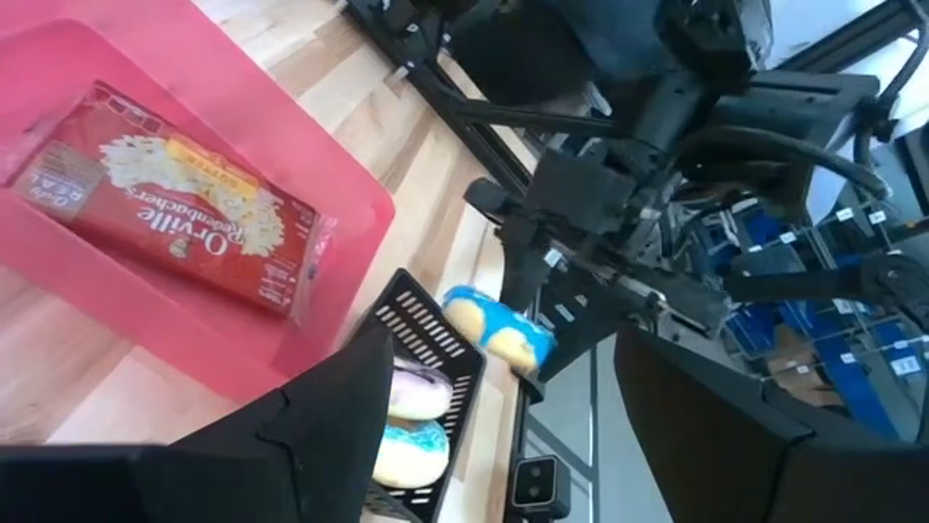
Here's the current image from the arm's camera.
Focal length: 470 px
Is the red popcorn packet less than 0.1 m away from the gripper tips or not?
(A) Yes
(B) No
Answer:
(B) No
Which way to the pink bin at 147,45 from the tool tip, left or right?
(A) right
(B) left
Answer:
(B) left
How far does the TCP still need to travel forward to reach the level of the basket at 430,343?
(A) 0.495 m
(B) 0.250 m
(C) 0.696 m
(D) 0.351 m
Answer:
(B) 0.250 m
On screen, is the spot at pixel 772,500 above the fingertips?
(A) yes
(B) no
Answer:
(B) no
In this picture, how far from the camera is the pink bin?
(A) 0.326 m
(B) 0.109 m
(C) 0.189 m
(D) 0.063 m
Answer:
(A) 0.326 m
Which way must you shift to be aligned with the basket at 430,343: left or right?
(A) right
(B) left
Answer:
(B) left
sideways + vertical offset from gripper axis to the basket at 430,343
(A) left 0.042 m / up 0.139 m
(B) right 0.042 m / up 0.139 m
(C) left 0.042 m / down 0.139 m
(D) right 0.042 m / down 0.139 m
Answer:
(C) left 0.042 m / down 0.139 m
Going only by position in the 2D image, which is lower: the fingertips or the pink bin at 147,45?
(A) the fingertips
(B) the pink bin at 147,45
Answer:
(A) the fingertips
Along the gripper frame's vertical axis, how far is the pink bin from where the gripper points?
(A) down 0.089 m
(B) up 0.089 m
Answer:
(B) up 0.089 m
